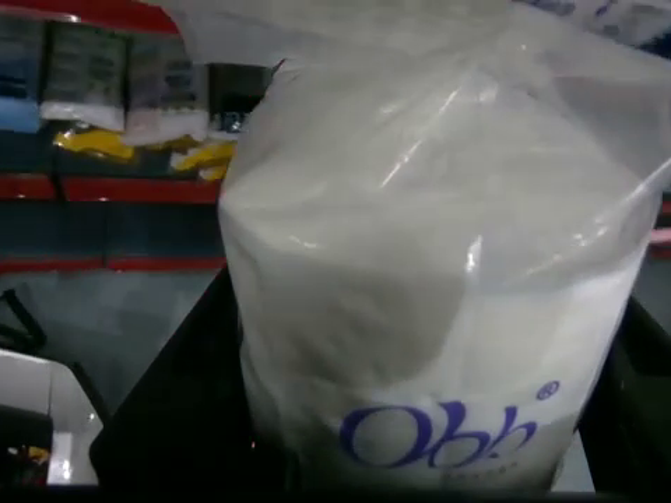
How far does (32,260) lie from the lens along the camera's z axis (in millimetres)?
1041

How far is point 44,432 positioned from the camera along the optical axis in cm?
85.9

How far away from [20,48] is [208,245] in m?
0.556

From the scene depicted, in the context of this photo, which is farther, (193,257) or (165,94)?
(193,257)

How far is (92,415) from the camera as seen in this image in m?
0.876

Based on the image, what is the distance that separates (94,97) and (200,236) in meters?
0.486

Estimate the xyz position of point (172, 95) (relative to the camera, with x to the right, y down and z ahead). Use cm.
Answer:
(-23.4, -22.6, 68.4)

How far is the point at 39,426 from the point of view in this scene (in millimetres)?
859

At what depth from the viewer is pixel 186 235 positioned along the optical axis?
1124mm

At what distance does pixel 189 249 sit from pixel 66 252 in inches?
10.05

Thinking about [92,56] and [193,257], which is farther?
[193,257]

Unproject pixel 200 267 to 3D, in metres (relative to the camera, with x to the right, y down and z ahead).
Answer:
(-0.319, 0.040, 1.129)

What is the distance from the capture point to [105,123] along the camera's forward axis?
0.691 metres

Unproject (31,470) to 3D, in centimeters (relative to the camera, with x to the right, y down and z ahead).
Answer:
(-52.6, 38.1, 83.8)

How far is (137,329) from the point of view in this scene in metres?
1.135

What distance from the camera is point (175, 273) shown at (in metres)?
1.170

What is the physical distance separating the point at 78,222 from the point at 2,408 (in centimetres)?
40.2

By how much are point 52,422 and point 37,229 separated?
1.380ft

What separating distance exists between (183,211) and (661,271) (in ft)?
5.519

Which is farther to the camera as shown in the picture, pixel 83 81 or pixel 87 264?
pixel 87 264

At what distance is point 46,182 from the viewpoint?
702mm
